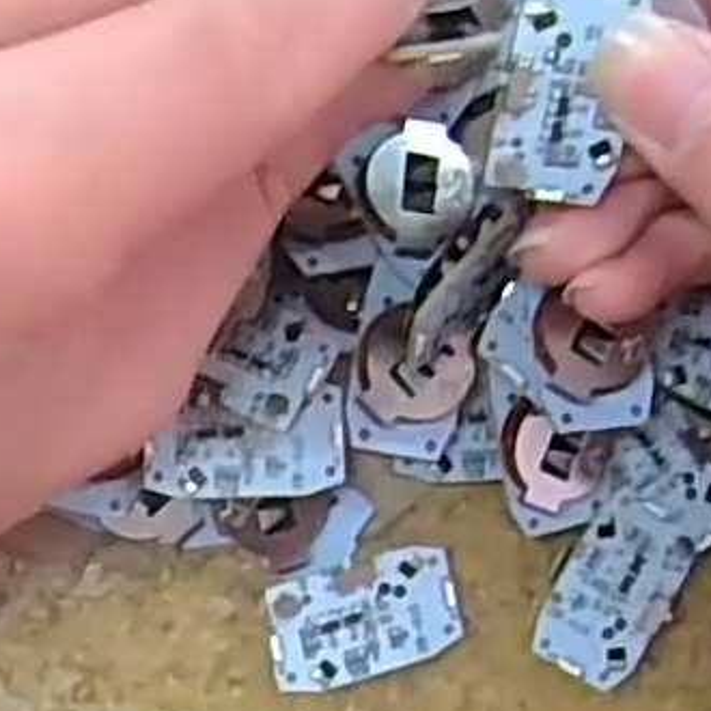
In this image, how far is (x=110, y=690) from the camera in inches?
8.29

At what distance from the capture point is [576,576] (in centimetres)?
21.4

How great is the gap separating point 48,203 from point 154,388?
49 millimetres

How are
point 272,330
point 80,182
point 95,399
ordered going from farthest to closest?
point 272,330 → point 95,399 → point 80,182

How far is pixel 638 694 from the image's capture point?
22.1 cm

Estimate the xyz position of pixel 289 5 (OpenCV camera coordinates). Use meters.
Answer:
(-0.007, -0.037, 0.137)

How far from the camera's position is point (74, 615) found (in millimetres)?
210

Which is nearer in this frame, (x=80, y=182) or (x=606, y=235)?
(x=80, y=182)

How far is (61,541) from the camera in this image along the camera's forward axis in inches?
8.25

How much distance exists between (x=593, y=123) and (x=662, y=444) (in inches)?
2.59

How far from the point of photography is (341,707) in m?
0.21

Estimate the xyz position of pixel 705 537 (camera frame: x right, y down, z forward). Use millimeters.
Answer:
(56, 29, 218)

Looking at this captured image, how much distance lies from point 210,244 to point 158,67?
0.120ft

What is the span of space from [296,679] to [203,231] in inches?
3.21

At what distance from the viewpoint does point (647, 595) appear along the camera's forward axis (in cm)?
21.5

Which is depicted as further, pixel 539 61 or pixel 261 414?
pixel 261 414

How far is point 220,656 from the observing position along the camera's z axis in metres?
0.21

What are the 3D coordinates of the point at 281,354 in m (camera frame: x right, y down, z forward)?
(-0.011, 0.000, 0.201)

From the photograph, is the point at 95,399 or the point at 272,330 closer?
the point at 95,399

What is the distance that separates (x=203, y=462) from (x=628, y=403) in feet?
0.21

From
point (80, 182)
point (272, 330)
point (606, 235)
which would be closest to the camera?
point (80, 182)

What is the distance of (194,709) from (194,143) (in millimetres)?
115

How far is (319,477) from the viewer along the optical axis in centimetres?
20.1
